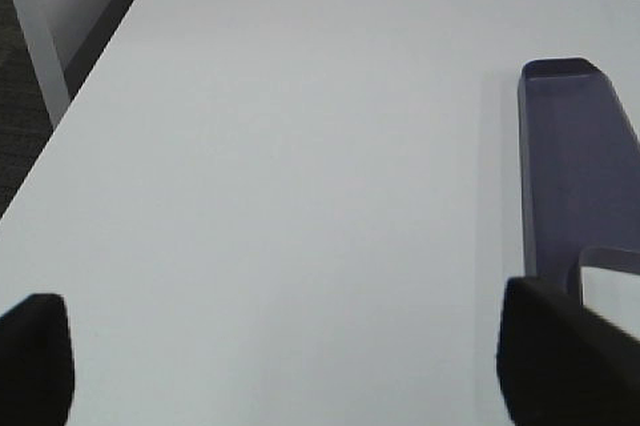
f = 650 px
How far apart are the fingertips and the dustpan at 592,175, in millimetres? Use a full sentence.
The gap from the gripper tips to the dustpan at 592,175 is around 424 millimeters.
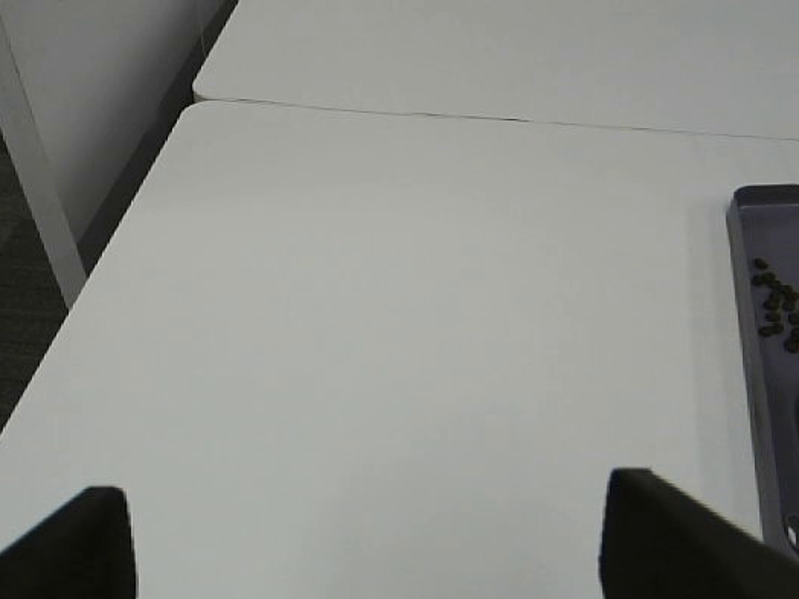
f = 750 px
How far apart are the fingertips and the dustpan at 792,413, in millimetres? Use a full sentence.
The gap from the gripper tips to the dustpan at 792,413 is around 407 millimeters.
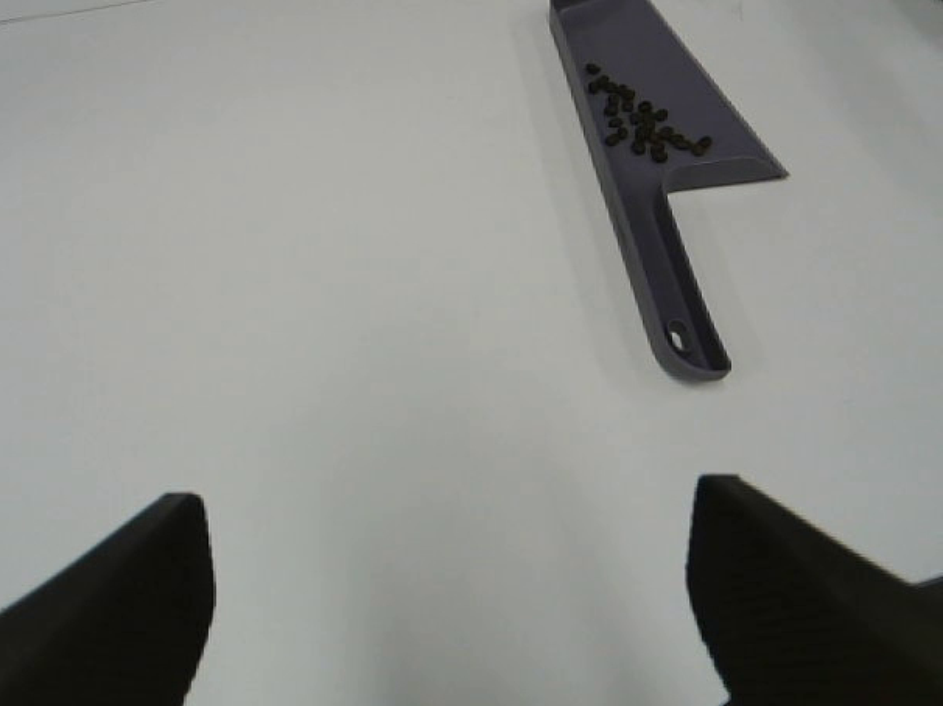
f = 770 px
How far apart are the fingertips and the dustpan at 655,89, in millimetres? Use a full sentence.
The gap from the gripper tips to the dustpan at 655,89 is around 439 millimeters.
